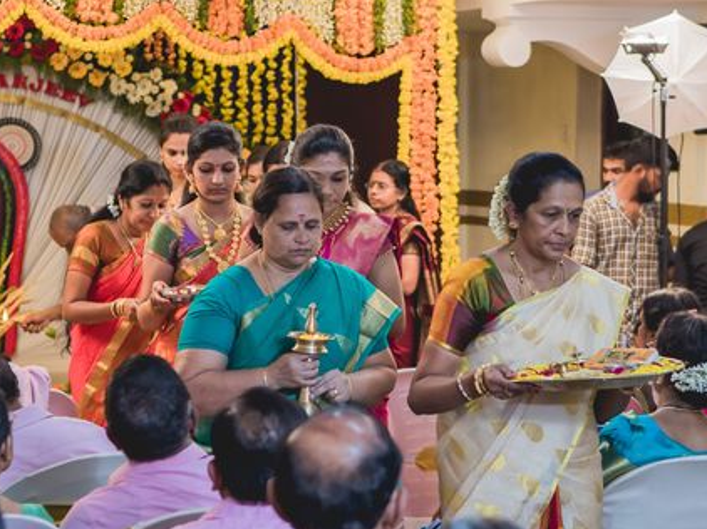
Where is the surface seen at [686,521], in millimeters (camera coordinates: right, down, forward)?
(800, 618, 4049)

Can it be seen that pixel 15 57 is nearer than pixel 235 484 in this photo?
No

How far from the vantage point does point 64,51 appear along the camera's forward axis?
1033cm

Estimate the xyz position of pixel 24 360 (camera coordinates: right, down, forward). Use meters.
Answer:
(-2.22, 0.65, 11.23)

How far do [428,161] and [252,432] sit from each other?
6525mm

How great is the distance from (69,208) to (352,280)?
464 cm

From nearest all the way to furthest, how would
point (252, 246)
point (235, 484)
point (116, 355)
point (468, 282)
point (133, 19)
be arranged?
1. point (235, 484)
2. point (468, 282)
3. point (252, 246)
4. point (116, 355)
5. point (133, 19)

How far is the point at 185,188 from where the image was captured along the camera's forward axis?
21.2ft

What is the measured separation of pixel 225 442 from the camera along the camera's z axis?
306 centimetres

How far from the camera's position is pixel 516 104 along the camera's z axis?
14.1m

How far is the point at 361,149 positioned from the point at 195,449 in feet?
23.7

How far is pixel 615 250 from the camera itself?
7.94 meters

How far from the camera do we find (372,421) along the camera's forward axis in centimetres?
254

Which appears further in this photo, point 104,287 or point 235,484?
point 104,287

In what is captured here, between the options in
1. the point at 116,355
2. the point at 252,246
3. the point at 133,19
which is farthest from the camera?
the point at 133,19

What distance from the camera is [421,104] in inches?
372

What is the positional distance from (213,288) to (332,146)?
0.96 meters

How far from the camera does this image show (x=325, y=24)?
9.36 m

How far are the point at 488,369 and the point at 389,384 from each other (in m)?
0.40

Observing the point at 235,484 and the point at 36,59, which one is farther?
the point at 36,59

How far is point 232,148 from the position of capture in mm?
5262

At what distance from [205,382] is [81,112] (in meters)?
7.09

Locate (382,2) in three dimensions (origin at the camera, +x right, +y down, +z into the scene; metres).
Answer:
(0.17, -1.47, 9.34)
